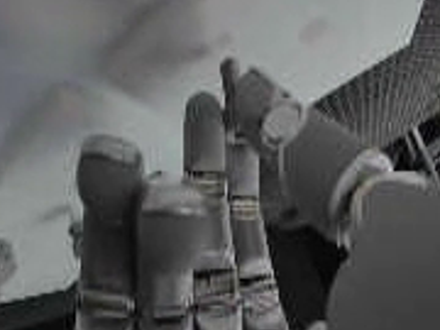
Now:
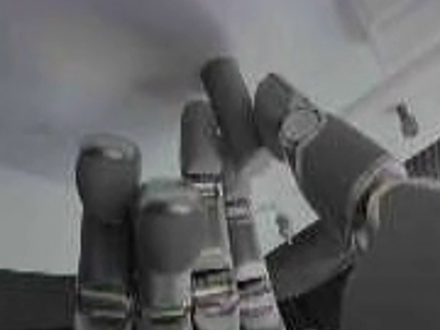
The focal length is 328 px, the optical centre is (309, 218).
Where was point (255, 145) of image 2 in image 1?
moved
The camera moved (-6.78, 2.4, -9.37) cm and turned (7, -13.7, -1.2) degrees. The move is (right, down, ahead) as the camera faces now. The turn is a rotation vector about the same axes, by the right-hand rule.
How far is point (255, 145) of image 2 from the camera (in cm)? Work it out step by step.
Same point in image 1: it moved, so can't triangulate
Depth by eye ≈ 11.1 cm
